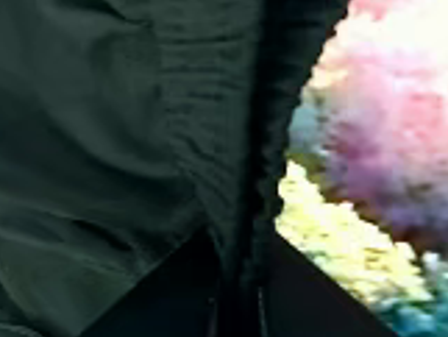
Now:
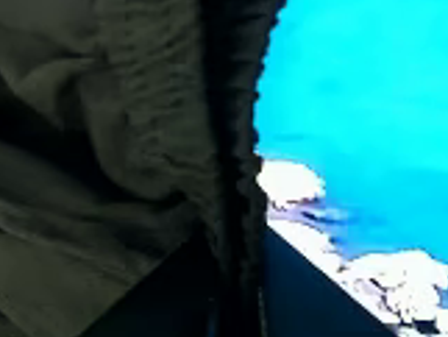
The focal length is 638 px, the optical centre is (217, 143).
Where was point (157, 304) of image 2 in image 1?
on the gripper
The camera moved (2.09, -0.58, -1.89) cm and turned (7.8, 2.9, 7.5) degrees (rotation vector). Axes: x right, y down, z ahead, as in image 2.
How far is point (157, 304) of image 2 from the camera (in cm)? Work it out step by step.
Same point in image 1: it moves with the camera, so can't triangulate
Depth by eye ≈ 11.5 cm
